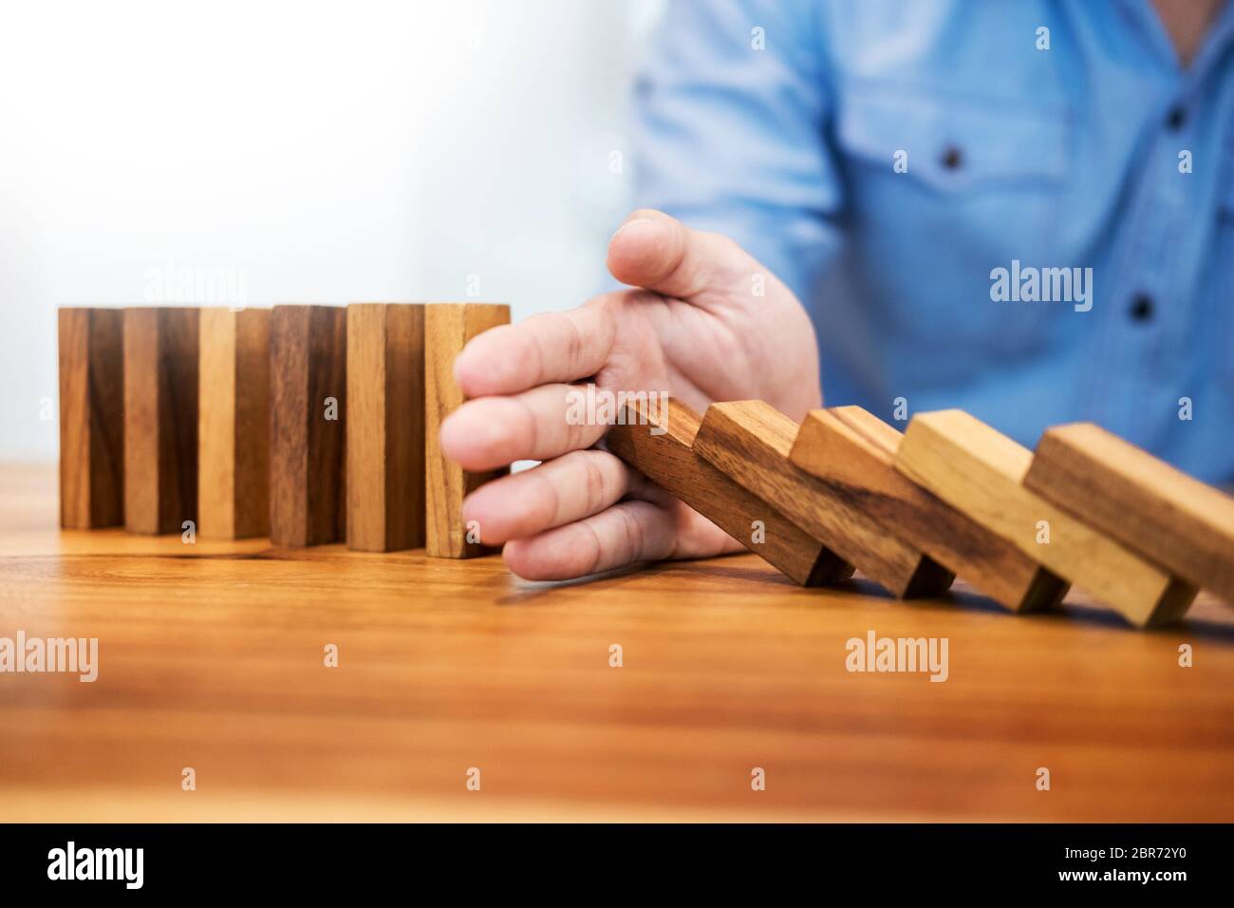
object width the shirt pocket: 128 mm.
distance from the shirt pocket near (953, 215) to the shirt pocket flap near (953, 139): 36 mm.
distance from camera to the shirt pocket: 808 mm.
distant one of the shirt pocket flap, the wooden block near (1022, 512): The shirt pocket flap.
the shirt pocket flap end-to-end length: 106 mm.
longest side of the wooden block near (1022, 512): 86 mm.
